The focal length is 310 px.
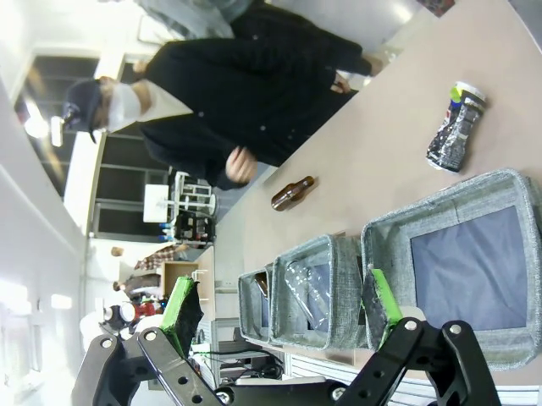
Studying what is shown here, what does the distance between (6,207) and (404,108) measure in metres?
2.979

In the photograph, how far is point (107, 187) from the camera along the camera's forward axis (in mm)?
5351

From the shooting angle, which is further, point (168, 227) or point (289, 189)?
point (168, 227)

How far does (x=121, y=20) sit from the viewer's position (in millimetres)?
4006

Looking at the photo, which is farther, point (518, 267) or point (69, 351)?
point (69, 351)

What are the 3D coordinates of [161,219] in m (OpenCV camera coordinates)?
(-1.778, 0.177, 4.779)

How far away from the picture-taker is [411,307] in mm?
462

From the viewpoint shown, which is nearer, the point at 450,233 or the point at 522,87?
the point at 522,87

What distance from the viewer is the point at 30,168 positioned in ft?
8.240

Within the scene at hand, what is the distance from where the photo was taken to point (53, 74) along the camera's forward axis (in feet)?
13.507

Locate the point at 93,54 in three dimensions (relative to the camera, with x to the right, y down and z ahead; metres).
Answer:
(-3.306, -2.865, 4.570)

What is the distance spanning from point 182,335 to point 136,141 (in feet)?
21.238

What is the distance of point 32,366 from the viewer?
78.36 inches

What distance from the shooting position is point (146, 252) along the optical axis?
5.146 meters

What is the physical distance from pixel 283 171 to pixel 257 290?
42.9 centimetres

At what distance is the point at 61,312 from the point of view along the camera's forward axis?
3.125m

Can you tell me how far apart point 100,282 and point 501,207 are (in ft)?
18.199

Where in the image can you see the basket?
(440, 202)
